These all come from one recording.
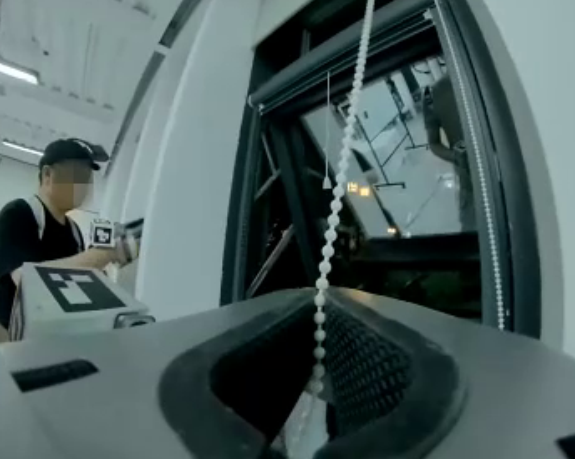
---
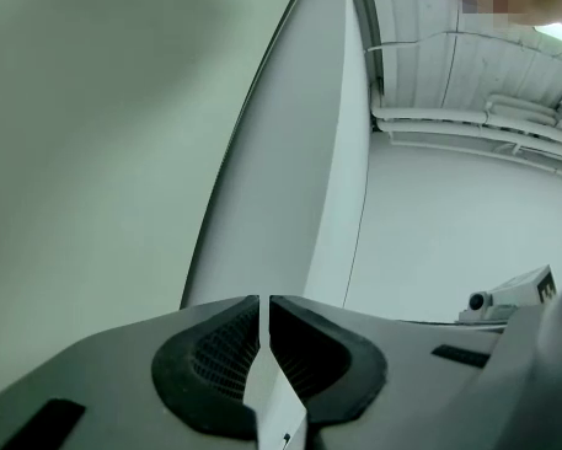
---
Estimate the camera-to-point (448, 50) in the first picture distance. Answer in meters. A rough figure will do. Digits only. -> 0.35
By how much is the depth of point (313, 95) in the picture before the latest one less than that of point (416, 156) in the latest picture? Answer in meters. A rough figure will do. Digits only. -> 0.80
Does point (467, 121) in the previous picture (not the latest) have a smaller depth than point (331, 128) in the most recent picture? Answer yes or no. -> No
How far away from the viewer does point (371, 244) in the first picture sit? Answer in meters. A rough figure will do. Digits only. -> 1.13
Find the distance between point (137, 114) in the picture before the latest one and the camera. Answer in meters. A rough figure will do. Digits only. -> 2.64
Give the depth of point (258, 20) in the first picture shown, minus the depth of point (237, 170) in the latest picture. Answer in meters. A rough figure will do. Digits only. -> 0.60
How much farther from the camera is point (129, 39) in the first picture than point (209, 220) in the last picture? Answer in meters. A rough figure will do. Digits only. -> 1.33
